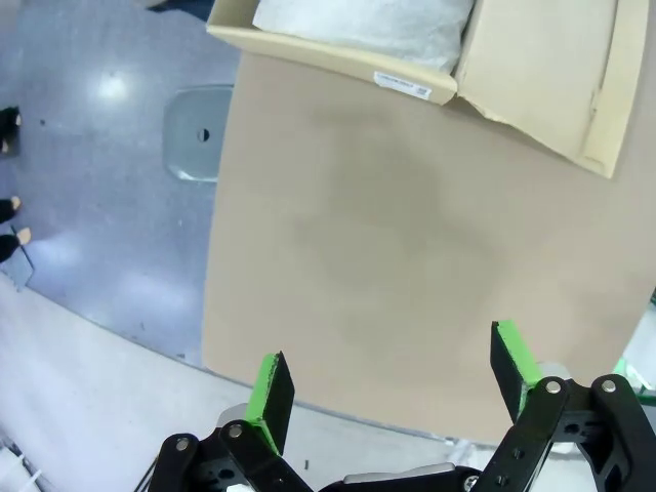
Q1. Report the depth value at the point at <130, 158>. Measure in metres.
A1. about 1.4 m

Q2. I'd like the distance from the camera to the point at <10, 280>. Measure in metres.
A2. about 1.8 m

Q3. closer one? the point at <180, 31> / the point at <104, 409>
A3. the point at <180, 31>

